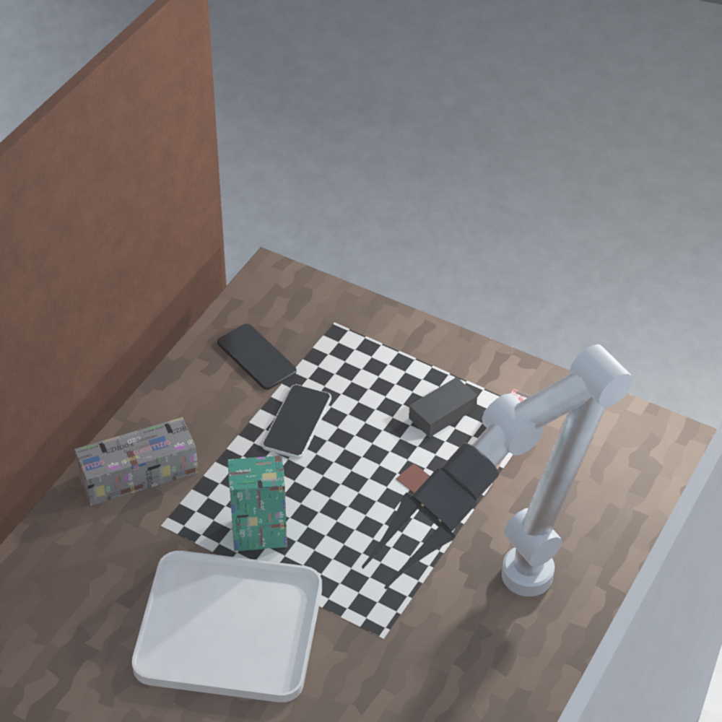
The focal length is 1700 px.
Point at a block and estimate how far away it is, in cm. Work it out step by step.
Pixel: (442, 406)
Endpoints: (415, 424), (471, 389)
Size in the image = sqrt((471 - 415)**2 + (424 - 389)**2) = 66 px
Actual size ~ 11.8 cm
Distance = focal length * actual size / size in the image = 1700 * 11.8 / 66 = 303.9 cm
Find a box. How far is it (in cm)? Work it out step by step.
Pixel: (258, 502)
Endpoints: (230, 505), (285, 501)
Size in the image = sqrt((285 - 230)**2 + (505 - 501)**2) = 55 px
Actual size ~ 8.7 cm
Distance = focal length * actual size / size in the image = 1700 * 8.7 / 55 = 268.9 cm
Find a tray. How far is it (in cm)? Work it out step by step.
Pixel: (228, 627)
Endpoints: (144, 614), (312, 636)
Size in the image = sqrt((312 - 144)**2 + (636 - 614)**2) = 169 px
Actual size ~ 26.9 cm
Distance = focal length * actual size / size in the image = 1700 * 26.9 / 169 = 270.6 cm
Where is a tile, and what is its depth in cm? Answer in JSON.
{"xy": [413, 478], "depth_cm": 289.9}
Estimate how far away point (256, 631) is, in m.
2.683
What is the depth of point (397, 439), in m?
2.960
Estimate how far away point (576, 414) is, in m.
2.511
